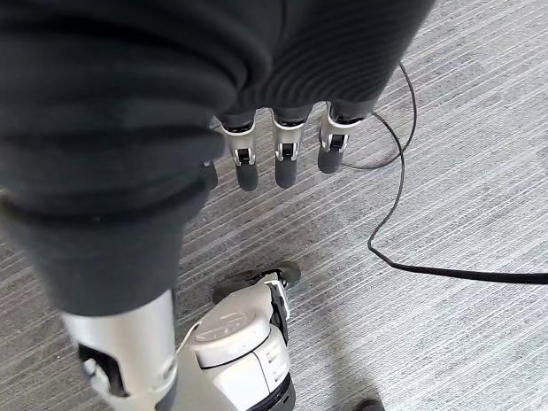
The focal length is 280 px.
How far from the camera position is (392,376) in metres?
0.609

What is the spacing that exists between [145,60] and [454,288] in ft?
2.456

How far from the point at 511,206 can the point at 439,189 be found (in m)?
0.166

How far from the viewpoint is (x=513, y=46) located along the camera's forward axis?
2.226ft

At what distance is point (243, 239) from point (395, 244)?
33.5cm

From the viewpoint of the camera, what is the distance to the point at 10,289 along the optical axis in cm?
56.1

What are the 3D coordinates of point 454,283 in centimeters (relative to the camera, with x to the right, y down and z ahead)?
(39.6, 17.4, 63.3)

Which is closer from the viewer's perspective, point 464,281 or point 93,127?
point 93,127

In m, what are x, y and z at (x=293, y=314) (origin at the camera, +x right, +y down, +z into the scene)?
(0.042, 0.240, 0.601)

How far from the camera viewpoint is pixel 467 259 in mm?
638

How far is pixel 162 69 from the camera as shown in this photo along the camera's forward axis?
0.158 ft

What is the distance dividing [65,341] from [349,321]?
61.6 cm

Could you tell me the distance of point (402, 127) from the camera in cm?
64.9

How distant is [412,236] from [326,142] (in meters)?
0.532

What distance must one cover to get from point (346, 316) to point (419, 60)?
1.940 feet

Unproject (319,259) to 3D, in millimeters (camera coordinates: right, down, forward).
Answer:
(98, 121, 614)

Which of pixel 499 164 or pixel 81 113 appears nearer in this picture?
pixel 81 113

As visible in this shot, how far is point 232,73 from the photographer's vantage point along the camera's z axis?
0.066 meters

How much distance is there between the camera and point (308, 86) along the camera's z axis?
0.094 m

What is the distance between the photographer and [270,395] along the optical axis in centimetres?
27.0
